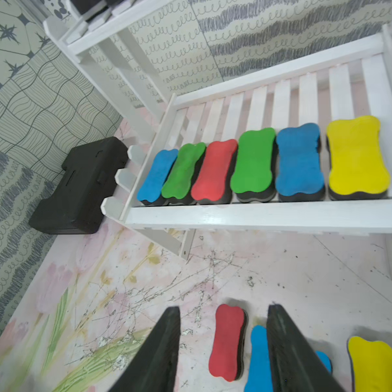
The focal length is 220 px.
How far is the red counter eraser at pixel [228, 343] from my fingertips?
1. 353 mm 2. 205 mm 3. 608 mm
2
